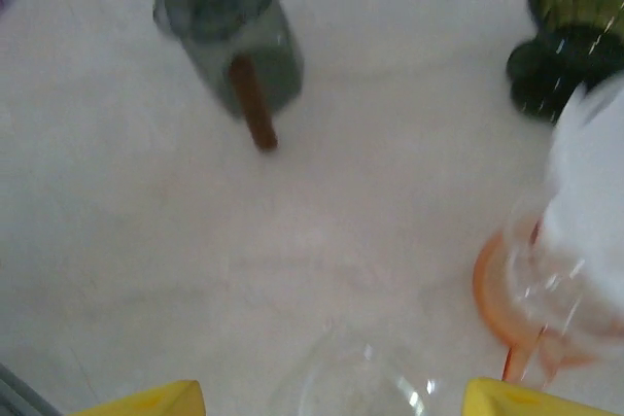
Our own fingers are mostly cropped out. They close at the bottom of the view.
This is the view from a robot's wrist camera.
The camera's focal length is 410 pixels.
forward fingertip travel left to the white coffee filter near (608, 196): 5.0 cm
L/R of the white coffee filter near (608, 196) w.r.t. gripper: right
